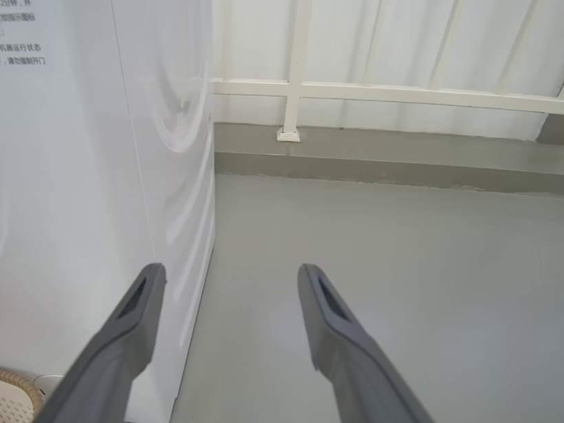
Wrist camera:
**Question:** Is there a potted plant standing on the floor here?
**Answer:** No, there isn't one.

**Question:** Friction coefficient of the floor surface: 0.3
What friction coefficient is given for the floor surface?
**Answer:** The floor surface's friction coefficient is given as 0.3.

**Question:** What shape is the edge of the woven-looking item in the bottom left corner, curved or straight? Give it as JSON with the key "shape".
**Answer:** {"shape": "curved"}

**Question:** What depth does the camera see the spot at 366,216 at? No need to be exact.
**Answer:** In this image, the depth of the spot at 366,216 is roughly 0.98 m.

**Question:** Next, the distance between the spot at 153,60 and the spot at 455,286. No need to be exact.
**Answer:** From the spot at 153,60 to the spot at 455,286 it is 0.74 m.

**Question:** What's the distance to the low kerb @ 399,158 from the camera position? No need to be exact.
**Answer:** Relative to the camera, the low kerb @ 399,158 sits at a depth of 1.14 m.

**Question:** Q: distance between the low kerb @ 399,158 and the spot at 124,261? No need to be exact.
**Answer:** The straight-line distance between the low kerb @ 399,158 and the spot at 124,261 is 1.03 m.

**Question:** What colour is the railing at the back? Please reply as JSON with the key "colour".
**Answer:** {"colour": "white"}

